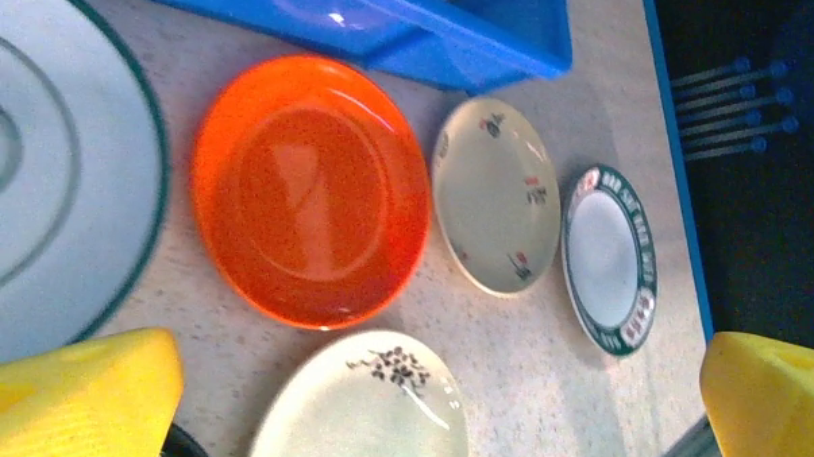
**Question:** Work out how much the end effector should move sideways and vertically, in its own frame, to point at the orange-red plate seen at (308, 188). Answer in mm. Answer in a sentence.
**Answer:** To center the orange-red plate seen at (308, 188) on the tool axis, the gripper moves 75 mm left and 73 mm down.

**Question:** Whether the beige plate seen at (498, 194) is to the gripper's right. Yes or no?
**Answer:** Yes.

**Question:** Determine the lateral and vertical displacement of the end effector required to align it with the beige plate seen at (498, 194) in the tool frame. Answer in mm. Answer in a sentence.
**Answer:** To center the beige plate seen at (498, 194) on the tool axis, the gripper moves 46 mm right and 137 mm down.

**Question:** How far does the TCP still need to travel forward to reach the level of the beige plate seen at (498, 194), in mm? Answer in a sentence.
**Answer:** Along the gripper's pointing direction, the beige plate seen at (498, 194) lies ahead of the fingertips by 296 mm.

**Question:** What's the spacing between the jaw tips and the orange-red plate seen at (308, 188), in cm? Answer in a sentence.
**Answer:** The separation between the fingertips and the orange-red plate seen at (308, 188) measures 21.8 cm.

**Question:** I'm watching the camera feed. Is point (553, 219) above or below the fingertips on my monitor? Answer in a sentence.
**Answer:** Point (553, 219) appears above the fingertips in the image.

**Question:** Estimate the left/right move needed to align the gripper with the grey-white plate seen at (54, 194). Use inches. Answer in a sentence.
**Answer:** Measured sideways from the fingers, the position of the grey-white plate seen at (54, 194) is 6.2 in left.

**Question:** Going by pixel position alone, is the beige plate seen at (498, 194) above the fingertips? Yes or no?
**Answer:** Yes.

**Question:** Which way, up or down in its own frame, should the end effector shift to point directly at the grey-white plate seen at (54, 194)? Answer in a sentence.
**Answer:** To aim directly at the grey-white plate seen at (54, 194), the end effector must shift, in its own frame, down.

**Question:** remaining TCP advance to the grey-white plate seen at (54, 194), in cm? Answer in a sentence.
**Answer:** To be level with the grey-white plate seen at (54, 194), the gripper must still advance 11.3 cm.

